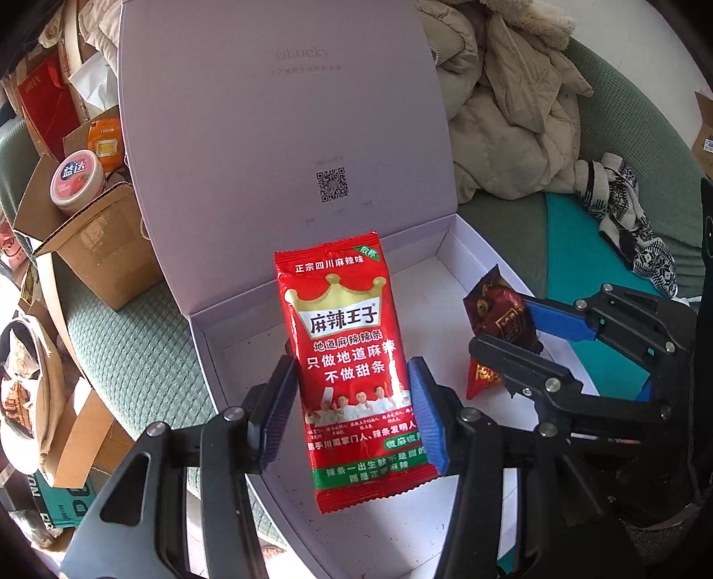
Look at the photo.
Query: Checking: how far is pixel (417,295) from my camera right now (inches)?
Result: The distance between the lens and pixel (417,295) is 9 in.
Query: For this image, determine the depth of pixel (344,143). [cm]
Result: Looking through the camera, pixel (344,143) is about 16 cm away.
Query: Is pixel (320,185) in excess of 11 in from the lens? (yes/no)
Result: no
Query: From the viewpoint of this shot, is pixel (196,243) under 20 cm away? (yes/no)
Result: yes
